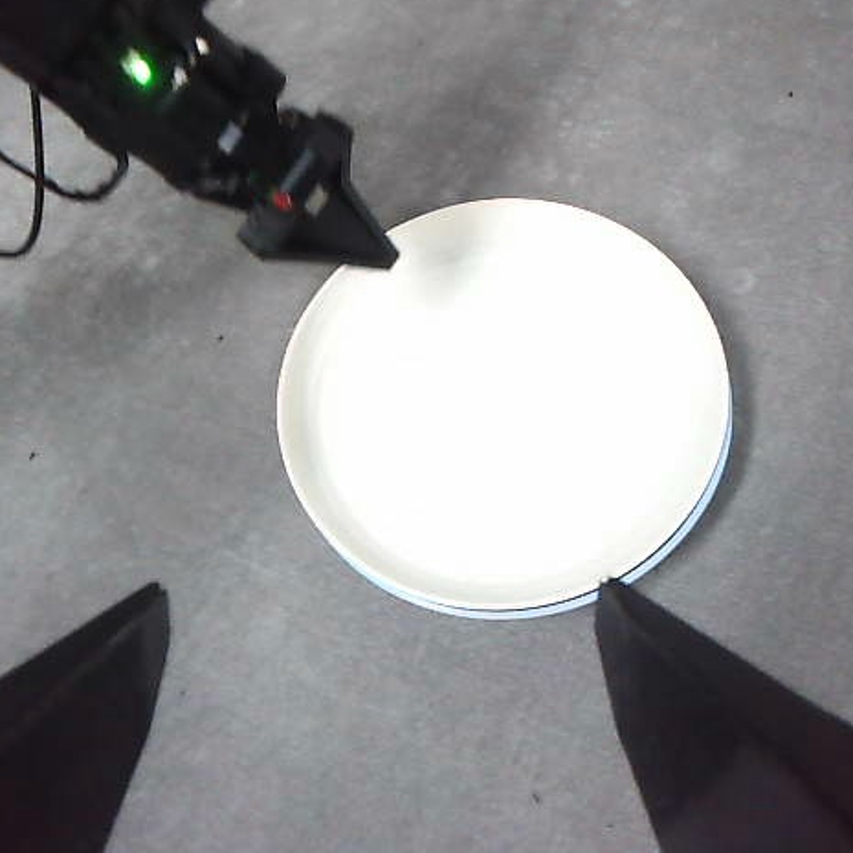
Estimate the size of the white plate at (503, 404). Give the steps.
Real size ~ 20.8 cm
Opposite edges: (277, 409), (729, 409)
Size in pixels = 729 - 277 = 452 px
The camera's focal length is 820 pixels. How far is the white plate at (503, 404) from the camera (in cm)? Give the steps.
Distance from the camera = focal length * real size / size in pixels = 820 * 20.8 / 452 = 37.7 cm
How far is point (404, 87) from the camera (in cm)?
53.0
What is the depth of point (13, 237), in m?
0.546
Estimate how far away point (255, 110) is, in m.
0.328
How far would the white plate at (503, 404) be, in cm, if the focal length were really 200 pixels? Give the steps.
Distance from the camera = focal length * real size / size in pixels = 200 * 20.8 / 452 = 9.2 cm
